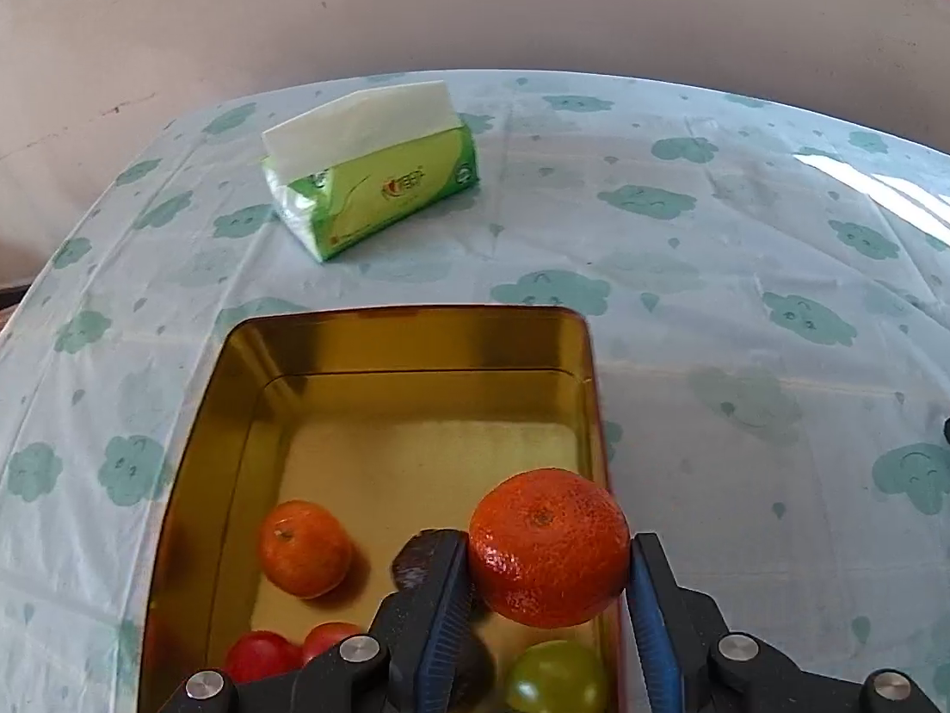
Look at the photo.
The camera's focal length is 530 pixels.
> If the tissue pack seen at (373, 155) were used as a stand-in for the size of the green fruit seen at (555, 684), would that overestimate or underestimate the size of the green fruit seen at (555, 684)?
Overestimate.
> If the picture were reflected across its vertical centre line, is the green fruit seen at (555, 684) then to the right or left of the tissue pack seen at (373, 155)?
Left.
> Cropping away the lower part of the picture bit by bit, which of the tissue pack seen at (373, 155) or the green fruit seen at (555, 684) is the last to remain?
The tissue pack.
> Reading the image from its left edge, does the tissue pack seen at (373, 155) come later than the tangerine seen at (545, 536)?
No.
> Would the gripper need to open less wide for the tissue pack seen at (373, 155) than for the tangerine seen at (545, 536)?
No.
